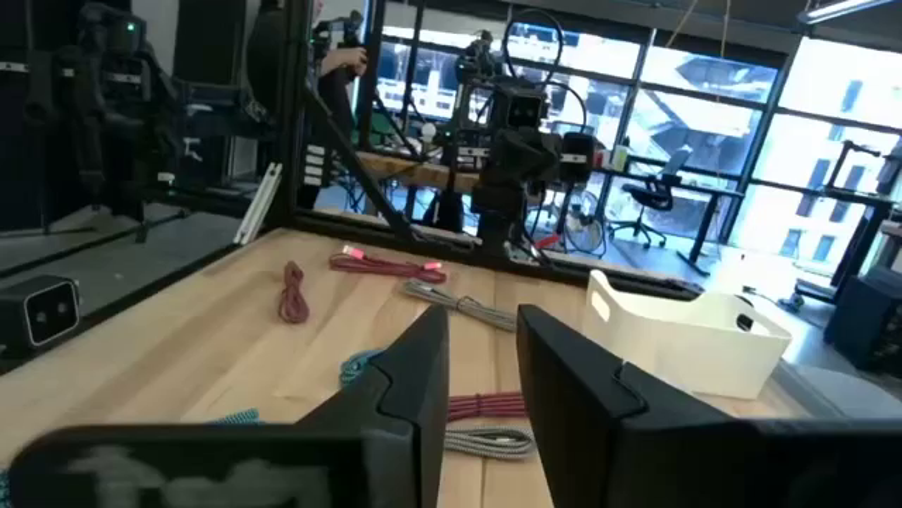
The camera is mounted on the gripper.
<question>can u tell if the white bin located at (681, 339) is left or right of gripper
A: left
B: right</question>
<answer>B</answer>
<question>Along the gripper's pointing direction, how far is the fingertip plane from the white bin located at (681, 339)?
A: 60.3 cm
B: 31.1 cm</question>
<answer>B</answer>
<question>For alignment with the white bin located at (681, 339), how much vertical motion in the tool frame does the gripper need?
A: down 19.2 cm
B: up 19.2 cm</question>
<answer>A</answer>
